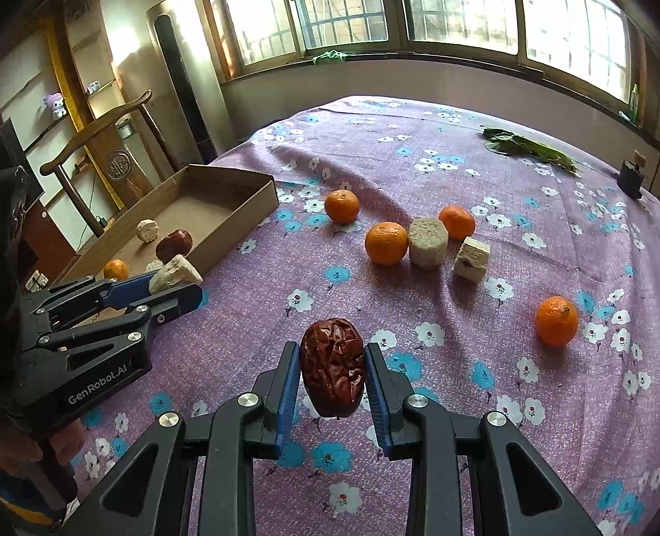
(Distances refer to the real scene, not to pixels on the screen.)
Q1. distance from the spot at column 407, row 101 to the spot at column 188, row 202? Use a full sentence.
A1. The distance of the spot at column 407, row 101 from the spot at column 188, row 202 is about 566 millimeters.

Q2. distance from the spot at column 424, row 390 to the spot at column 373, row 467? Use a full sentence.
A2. The distance of the spot at column 424, row 390 from the spot at column 373, row 467 is about 57 millimeters.

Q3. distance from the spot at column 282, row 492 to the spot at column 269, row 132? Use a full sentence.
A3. The distance of the spot at column 282, row 492 from the spot at column 269, row 132 is about 565 millimeters.

